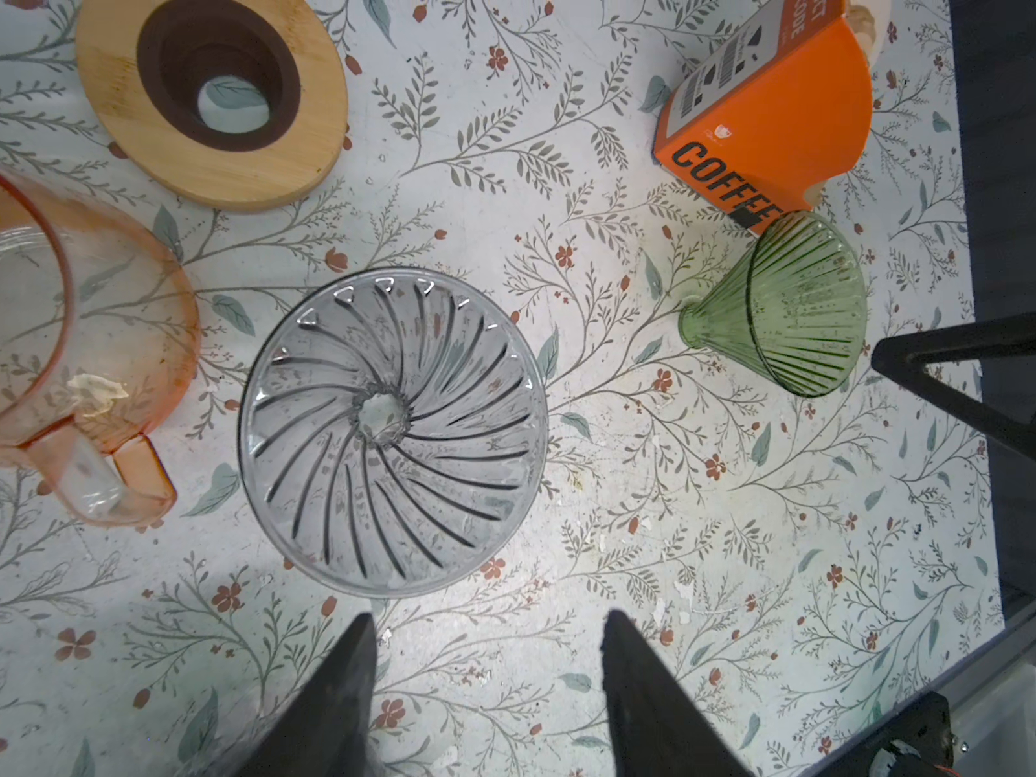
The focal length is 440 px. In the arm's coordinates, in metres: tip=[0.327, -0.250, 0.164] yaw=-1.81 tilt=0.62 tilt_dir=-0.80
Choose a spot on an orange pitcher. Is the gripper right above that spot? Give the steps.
Orange pitcher: pixel (32, 311)
Going straight down, the gripper lands at: (409, 538)
Offset right in the image ≈ -0.146 m
Offset up in the image ≈ 0.086 m
Image right, in the arm's axes = (cos(yaw), sin(yaw)) = (cos(-1.81), sin(-1.81)) = (-0.237, -0.972)
Image up, in the arm's axes = (-sin(yaw), cos(yaw)) = (0.972, -0.237)
Move = offset right * image right + offset up * image up = -0.146 * (-0.237, -0.972) + 0.086 * (0.972, -0.237) = (0.118, 0.122) m
Goal = tip + move = (0.327, -0.250) + (0.118, 0.122) = (0.445, -0.128) m
Distance to move = sqrt(0.118^2 + 0.122^2) = 0.170 m
Lined up (within 0.02 m)? 0.170 >= 0.02, so no
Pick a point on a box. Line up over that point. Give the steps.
Box: pixel (766, 122)
Going straight down, the gripper lands at: (409, 538)
Offset right in the image ≈ 0.201 m
Offset up in the image ≈ 0.199 m
Image right, in the arm's axes = (cos(yaw), sin(yaw)) = (cos(-1.81), sin(-1.81)) = (-0.237, -0.972)
Image up, in the arm's axes = (-sin(yaw), cos(yaw)) = (0.972, -0.237)
Move = offset right * image right + offset up * image up = 0.201 * (-0.237, -0.972) + 0.199 * (0.972, -0.237) = (0.146, -0.243) m
Goal = tip + move = (0.327, -0.250) + (0.146, -0.243) = (0.473, -0.493) m
Distance to move = sqrt(0.146^2 + (-0.243)^2) = 0.283 m
Lined up already (within 0.02 m)? 0.283 >= 0.02, so no
